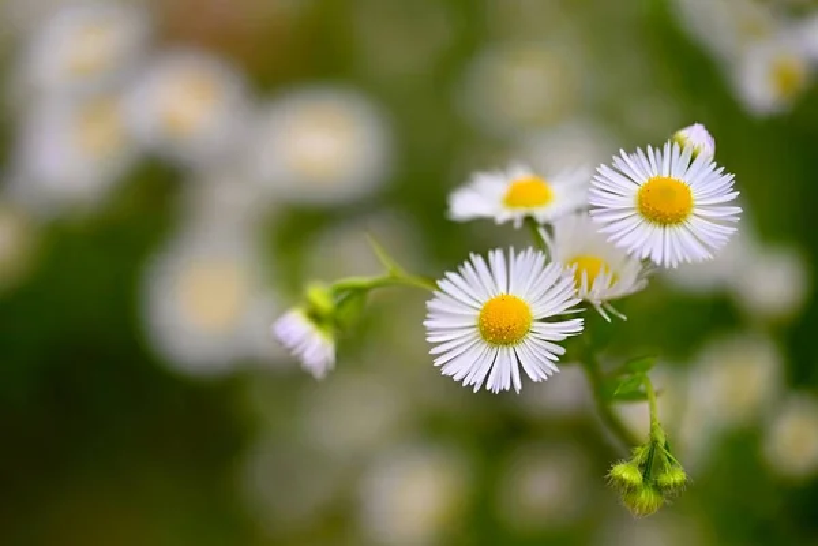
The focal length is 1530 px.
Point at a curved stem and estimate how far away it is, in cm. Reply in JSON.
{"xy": [604, 404], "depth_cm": 18.7}
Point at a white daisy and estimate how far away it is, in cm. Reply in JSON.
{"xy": [501, 320], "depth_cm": 16.9}
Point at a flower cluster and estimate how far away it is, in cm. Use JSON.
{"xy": [555, 280], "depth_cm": 16.8}
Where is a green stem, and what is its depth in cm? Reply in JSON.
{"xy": [382, 283], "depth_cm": 18.3}
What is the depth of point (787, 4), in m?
0.242
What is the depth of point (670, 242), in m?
0.168
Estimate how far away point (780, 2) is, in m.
0.242
